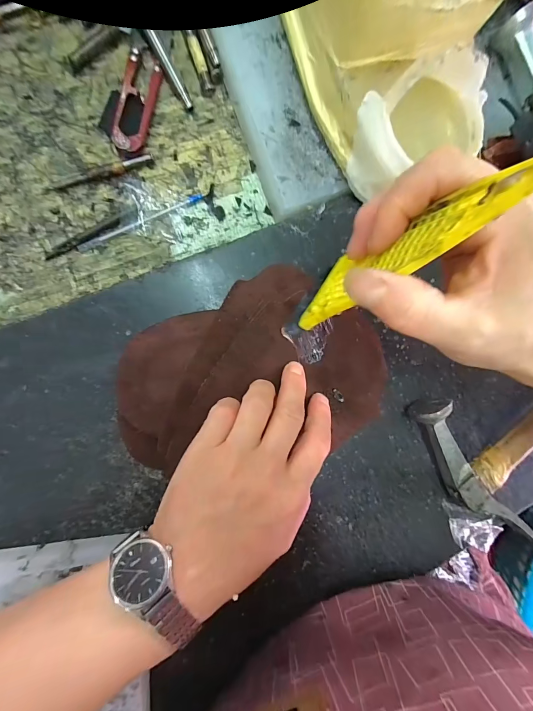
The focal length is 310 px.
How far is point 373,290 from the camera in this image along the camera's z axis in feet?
0.394

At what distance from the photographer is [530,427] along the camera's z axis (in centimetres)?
25.1

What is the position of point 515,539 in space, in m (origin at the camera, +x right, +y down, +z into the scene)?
(0.425, 0.314, 0.533)

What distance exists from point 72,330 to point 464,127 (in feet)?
0.975

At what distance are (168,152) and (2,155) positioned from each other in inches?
4.39

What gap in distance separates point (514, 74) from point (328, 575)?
1.404ft

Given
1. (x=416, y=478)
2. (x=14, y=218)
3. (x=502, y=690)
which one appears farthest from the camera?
(x=416, y=478)

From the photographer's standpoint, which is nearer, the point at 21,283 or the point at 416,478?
the point at 21,283

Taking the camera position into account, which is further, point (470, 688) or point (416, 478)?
point (416, 478)

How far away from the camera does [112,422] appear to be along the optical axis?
0.209m

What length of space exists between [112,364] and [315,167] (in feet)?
0.663

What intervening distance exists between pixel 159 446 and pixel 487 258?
0.664 feet

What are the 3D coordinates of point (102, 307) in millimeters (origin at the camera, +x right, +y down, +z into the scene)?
(-108, -32, 206)

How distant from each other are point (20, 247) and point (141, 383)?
0.132 metres

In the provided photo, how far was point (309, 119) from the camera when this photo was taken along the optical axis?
0.752 ft

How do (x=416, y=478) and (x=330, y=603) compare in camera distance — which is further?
(x=416, y=478)

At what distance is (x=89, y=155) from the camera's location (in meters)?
0.228

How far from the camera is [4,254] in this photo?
0.219 metres

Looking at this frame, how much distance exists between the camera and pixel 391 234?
0.132 meters

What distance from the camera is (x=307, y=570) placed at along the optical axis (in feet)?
0.782

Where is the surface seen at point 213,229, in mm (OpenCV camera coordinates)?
(-42, -100, 248)

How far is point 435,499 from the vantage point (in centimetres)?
25.8

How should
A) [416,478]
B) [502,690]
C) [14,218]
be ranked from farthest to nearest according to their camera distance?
1. [416,478]
2. [14,218]
3. [502,690]
